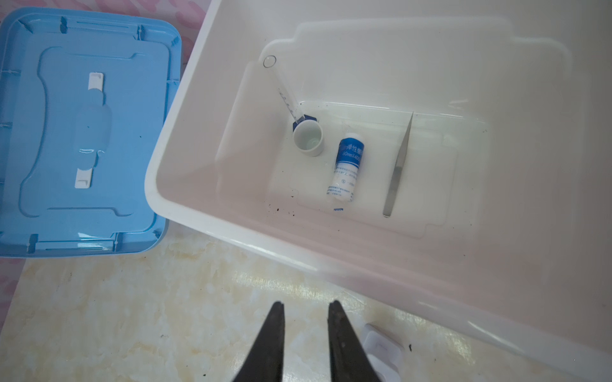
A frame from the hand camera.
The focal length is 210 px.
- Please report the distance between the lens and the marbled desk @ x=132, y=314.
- 36.9 centimeters
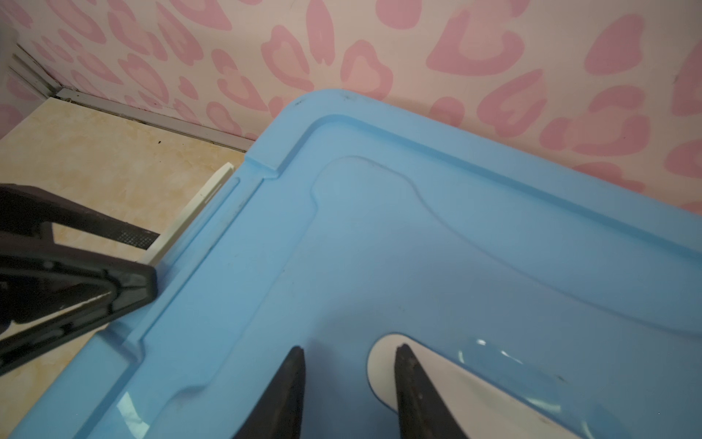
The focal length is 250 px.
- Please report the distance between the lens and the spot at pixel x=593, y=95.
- 19.8 centimeters
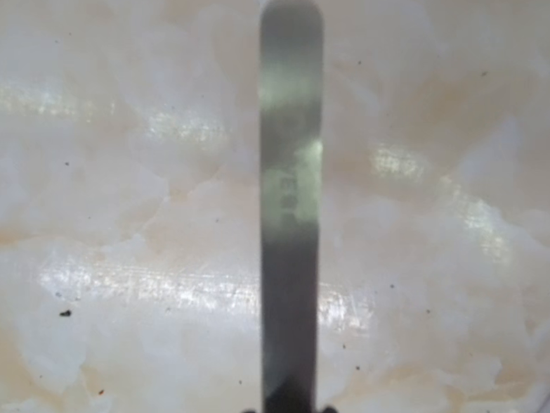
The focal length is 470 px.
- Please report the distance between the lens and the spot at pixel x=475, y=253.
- 15.8 centimeters
